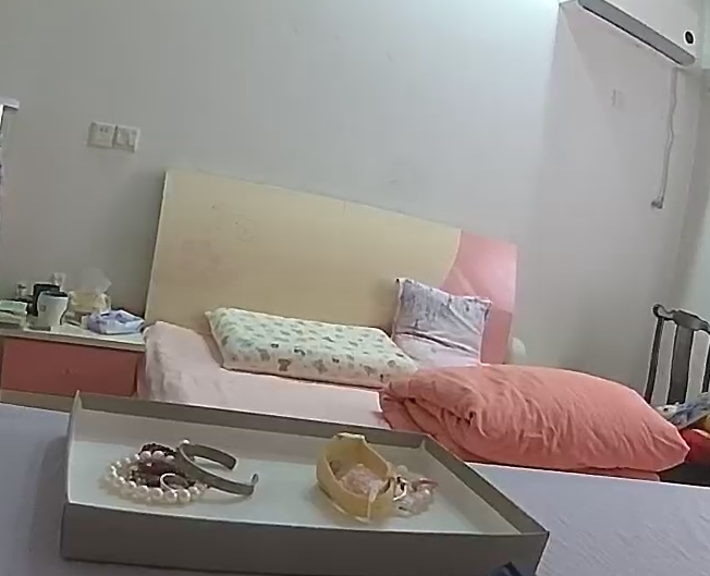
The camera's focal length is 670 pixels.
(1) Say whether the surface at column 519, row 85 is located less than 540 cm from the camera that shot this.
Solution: yes
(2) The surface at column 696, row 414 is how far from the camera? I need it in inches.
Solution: 98.5 in, roughly.
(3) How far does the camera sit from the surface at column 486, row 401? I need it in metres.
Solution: The depth is 1.477 m.
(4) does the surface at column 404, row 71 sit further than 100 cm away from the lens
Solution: yes
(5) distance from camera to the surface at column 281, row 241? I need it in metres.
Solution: Approximately 2.439 m.
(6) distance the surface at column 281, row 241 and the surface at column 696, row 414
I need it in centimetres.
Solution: Roughly 182.5 cm in a straight line.
